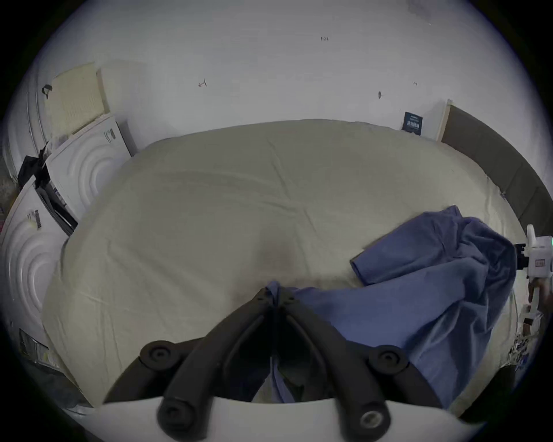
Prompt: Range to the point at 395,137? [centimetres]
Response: In camera coordinates, the point at 395,137 has a depth of 58.0cm.

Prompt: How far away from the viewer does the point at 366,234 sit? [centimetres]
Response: The point at 366,234 has a depth from the camera of 22.4cm.

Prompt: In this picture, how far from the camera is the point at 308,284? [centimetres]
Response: From the lens, the point at 308,284 is about 18.3cm away.

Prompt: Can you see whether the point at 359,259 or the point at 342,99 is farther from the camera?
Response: Looking at the point at 359,259 and the point at 342,99, the one further back is the point at 342,99.

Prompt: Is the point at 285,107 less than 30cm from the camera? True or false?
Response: false

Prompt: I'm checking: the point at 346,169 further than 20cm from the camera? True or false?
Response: true

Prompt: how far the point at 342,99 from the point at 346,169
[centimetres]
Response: Straight-line distance, the point at 342,99 to the point at 346,169: 66.1cm.

